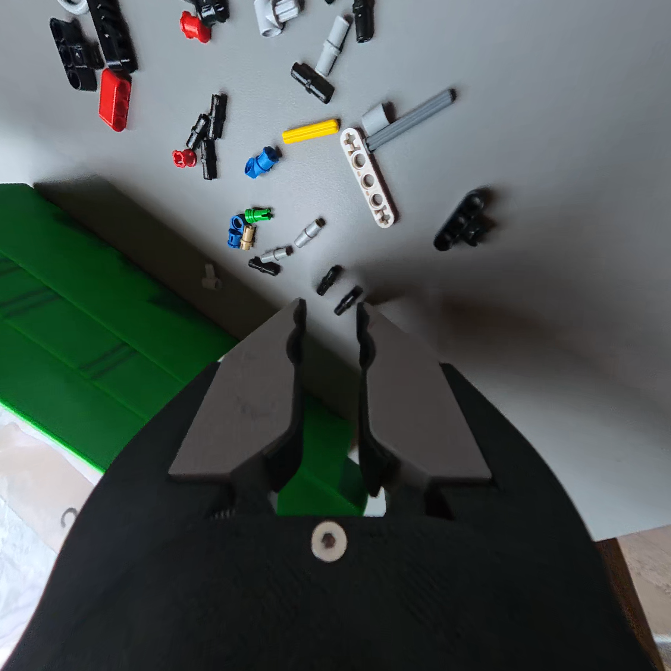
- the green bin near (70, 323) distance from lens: 5.7 in.
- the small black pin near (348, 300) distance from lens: 5.9 in.
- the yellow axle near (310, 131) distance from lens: 4.6 in.
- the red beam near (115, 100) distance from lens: 5.2 in.
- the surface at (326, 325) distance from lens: 6.7 in.
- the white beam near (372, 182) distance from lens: 4.8 in.
